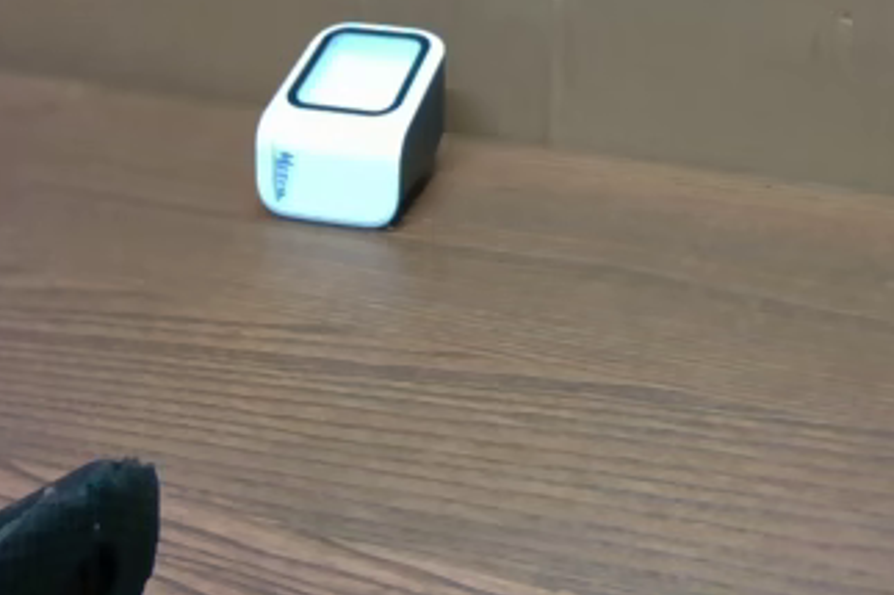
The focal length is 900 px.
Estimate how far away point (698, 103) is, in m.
0.627
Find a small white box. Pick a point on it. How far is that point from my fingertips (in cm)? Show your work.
Where the fingertips would meet: pixel (576, 513), depth ≈ 9.5 cm
Small white box: pixel (350, 131), depth ≈ 51.7 cm
Forward = object depth - fingertip depth = 51.7 - 9.5 = 42.2 cm
Right of the fingertips ≈ -13.1 cm
Down from the fingertips ≈ -6.5 cm
Total distance = √(forward² + right² + down²) = √(42.2² + (-13.1)² + (-6.5)²) = 44.7 cm
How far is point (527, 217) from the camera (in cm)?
55.8
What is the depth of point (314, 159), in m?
0.520
